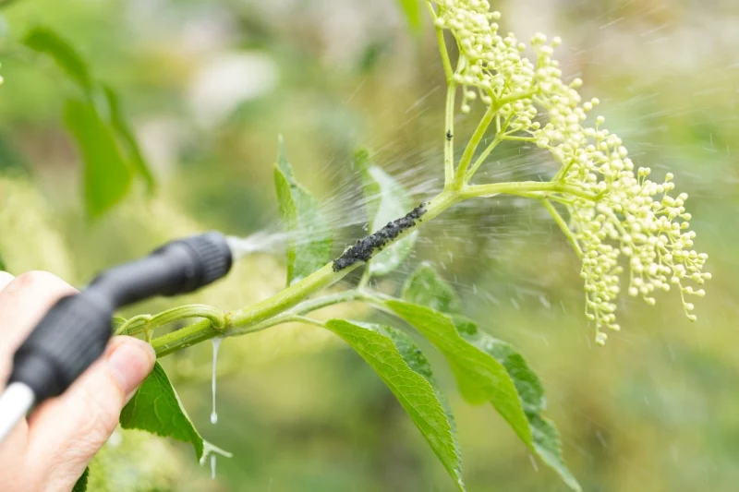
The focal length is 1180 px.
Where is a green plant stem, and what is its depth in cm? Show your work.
Location: (329, 277)
Edge pixels: (159, 354), (580, 188)
Size in the image = √((580 - 159)² + (354 - 188)²) = 453 px
Physical size ≈ 12.0 cm
Distance from the camera = focal length · physical size / size in the image = 1180 · 12.0 / 453 = 31.3 cm
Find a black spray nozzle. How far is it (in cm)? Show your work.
Location: (100, 303)
Edge pixels: (9, 380), (222, 234)
Size in the image = √((222 - 9)² + (380 - 234)²) = 258 px
Physical size ≈ 6.3 cm
Distance from the camera = focal length · physical size / size in the image = 1180 · 6.3 / 258 = 28.8 cm
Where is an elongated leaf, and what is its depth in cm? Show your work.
Location: (502, 354)
Edge pixels: (417, 270), (578, 488)
Size in the image = √((578 - 417)² + (488 - 270)²) = 271 px
Physical size ≈ 8.4 cm
Distance from the camera = focal length · physical size / size in the image = 1180 · 8.4 / 271 = 36.6 cm
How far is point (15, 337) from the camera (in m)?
0.283
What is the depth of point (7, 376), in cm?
27.6
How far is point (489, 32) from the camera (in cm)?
30.8
